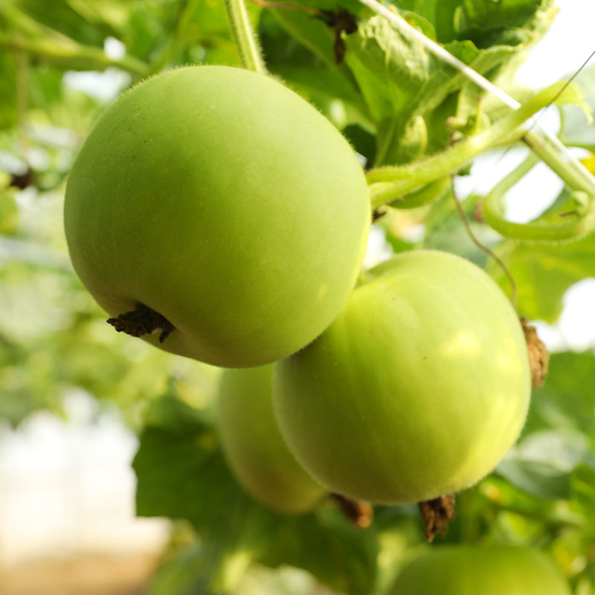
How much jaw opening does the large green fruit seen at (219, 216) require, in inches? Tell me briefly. Around 4.6 inches across.
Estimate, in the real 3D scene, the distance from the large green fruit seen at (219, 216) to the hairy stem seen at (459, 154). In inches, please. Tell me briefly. Looks like 5.2 inches.
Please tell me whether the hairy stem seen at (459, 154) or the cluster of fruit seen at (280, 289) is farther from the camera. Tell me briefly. My answer is the hairy stem.
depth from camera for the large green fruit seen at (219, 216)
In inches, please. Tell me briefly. Maybe 15.6 inches.
